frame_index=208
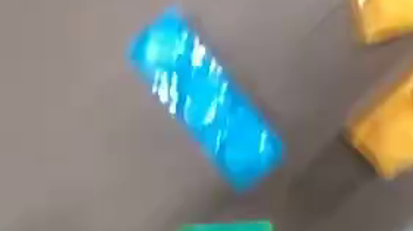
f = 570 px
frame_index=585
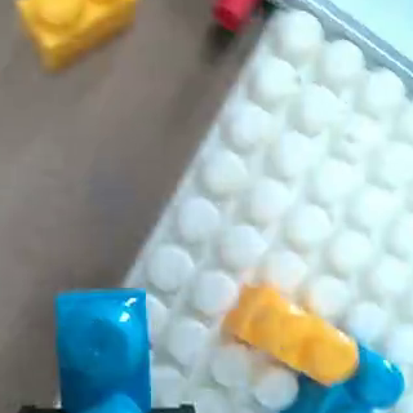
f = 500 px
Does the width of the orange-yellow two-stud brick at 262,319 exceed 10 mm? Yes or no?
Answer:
yes
